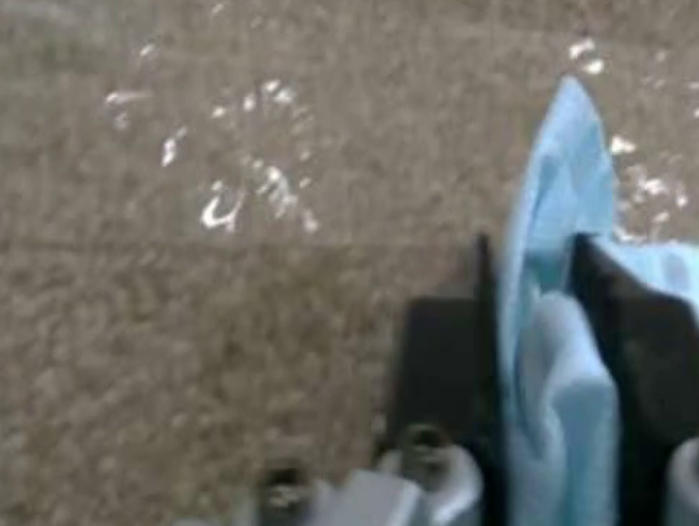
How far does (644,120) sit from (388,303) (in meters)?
0.077

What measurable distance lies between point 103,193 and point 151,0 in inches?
1.28

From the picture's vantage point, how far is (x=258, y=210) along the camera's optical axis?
0.474 ft

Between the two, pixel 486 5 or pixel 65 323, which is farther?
pixel 486 5

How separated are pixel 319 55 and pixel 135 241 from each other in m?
0.047

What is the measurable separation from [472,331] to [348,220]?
4.8 cm

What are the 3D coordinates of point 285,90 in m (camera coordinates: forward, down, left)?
(0.152, -0.027, 0.012)

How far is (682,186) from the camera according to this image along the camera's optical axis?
164 millimetres

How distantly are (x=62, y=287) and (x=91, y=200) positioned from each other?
0.013m

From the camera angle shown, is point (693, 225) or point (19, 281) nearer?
point (19, 281)

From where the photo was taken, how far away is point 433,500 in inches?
3.34

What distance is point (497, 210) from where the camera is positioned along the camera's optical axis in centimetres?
15.3

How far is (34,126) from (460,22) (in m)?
0.089

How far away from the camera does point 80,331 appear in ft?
0.435

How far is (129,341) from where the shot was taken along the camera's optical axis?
0.133m

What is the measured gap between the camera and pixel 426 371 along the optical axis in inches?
3.91

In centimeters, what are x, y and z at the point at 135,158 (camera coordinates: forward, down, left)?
(14.3, -1.5, 3.9)

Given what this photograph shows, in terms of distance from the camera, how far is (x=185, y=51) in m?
0.150

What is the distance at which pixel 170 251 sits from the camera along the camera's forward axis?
0.139 metres

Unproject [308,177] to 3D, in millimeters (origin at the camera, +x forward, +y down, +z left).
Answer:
(148, -13, 7)

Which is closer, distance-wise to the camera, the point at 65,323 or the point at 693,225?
the point at 65,323
